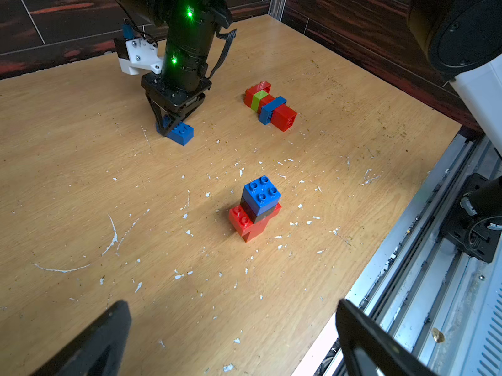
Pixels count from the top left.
How far forward along the gripper's axis does the oblong blue lego brick located at <180, 132> sit relative to the gripper's fingertips?

Estimated 319 millimeters.

Which side would I find the oblong blue lego brick located at <180, 132> on relative to my fingers, left or right?

Left!

